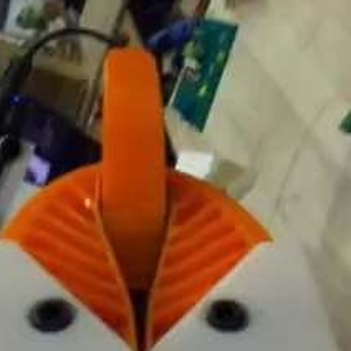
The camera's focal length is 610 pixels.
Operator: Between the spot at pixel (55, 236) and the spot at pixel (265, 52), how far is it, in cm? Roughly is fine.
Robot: 61
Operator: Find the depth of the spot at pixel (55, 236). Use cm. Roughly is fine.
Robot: 17
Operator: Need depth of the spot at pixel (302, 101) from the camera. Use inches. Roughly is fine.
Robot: 25
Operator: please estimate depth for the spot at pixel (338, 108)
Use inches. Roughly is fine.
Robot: 22
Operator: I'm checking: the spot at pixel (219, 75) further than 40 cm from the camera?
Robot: Yes.
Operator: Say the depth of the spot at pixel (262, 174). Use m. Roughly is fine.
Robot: 0.67
